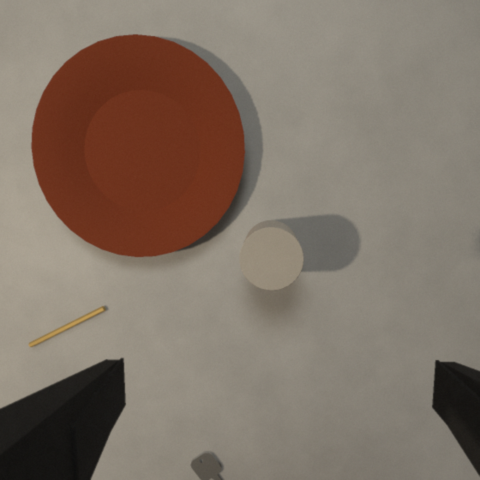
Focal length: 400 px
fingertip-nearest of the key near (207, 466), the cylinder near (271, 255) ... cylinder
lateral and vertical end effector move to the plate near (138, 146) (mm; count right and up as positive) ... -104, 95
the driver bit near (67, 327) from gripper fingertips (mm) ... 305
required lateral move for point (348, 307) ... right
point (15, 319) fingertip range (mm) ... 342
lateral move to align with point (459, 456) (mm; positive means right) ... 187
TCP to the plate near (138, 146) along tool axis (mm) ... 235
